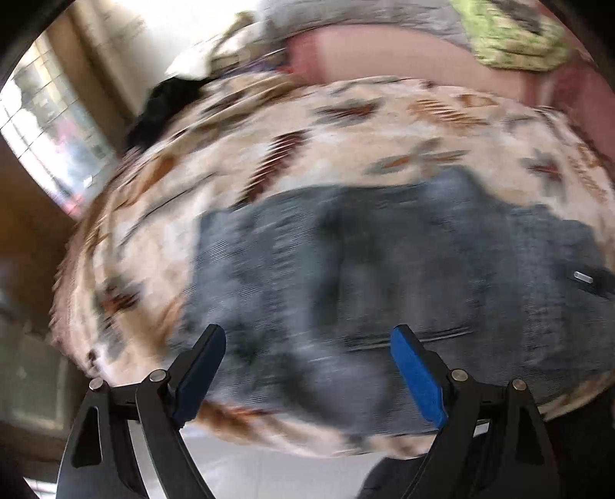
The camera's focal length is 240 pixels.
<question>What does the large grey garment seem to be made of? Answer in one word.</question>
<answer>Denim</answer>
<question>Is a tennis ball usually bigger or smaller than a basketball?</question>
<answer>A tennis ball is usually much smaller than a basketball.</answer>
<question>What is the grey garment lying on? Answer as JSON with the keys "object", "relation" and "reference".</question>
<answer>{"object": "grey garment", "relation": "on", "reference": "cream blanket with a leaf pattern"}</answer>
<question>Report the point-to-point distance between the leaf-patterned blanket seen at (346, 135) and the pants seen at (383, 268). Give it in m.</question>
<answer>About 0.256 m.</answer>
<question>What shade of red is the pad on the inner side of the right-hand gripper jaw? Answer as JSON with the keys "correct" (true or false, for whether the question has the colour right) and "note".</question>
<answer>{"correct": false, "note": "The pad is not red; it is blue."}</answer>
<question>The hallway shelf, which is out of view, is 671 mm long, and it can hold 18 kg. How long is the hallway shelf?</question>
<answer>671 mm long</answer>
